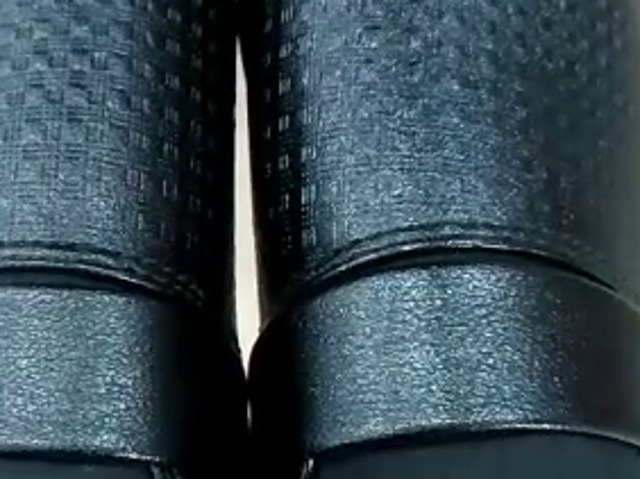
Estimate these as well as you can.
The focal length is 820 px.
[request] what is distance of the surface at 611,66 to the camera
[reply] About 12.5 cm.
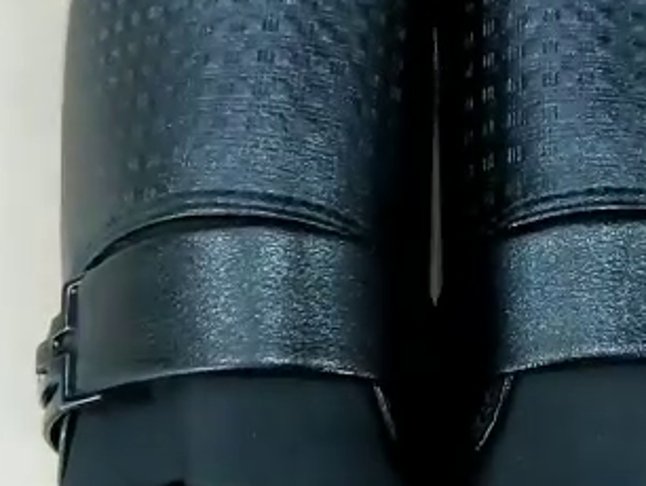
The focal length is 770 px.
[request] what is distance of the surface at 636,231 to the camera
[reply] About 10.8 cm.
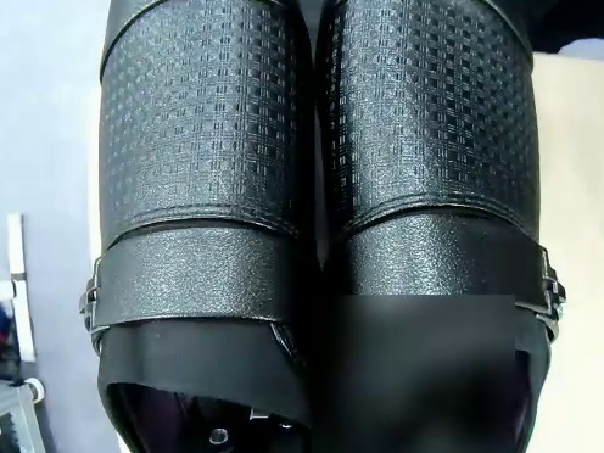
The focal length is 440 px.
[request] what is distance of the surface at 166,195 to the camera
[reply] About 10.9 cm.
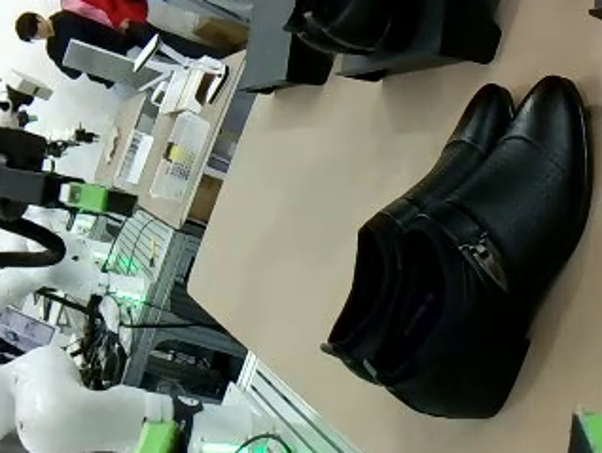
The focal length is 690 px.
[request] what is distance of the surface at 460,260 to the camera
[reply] About 44.6 cm.
